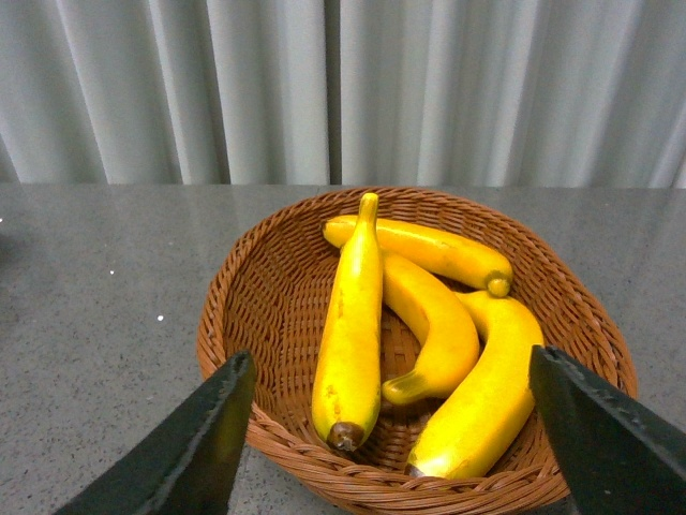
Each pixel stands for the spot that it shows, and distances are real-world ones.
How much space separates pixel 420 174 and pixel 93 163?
52.0 cm

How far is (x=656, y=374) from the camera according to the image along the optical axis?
30.9cm

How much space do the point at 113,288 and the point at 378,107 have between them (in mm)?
412

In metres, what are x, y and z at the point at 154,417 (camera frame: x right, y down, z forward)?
(-0.122, 0.101, 0.275)

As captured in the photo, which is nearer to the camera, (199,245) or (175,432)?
(175,432)

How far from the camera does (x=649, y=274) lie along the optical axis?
42.2cm

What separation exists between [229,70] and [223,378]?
0.578 metres

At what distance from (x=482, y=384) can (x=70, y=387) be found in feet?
0.913

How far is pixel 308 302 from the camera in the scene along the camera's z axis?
1.188ft

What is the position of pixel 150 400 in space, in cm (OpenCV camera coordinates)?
(-13.1, 9.4, 28.7)

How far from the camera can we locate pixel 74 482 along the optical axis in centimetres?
23.8

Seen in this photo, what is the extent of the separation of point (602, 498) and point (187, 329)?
1.071 feet

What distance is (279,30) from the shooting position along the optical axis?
56.4 centimetres

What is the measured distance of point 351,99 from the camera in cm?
58.0

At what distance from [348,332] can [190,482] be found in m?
0.204

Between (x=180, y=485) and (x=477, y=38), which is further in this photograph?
(x=477, y=38)

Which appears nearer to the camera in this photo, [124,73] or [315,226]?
[315,226]

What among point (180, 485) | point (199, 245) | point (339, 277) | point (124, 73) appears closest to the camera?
point (180, 485)

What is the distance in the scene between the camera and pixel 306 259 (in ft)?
1.331

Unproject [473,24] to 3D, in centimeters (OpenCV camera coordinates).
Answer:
(16.6, -30.5, 54.2)

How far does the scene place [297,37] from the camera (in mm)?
550

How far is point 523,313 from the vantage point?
29.7 centimetres

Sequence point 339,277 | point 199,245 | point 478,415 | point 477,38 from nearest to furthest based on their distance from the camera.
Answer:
point 478,415 < point 339,277 < point 199,245 < point 477,38
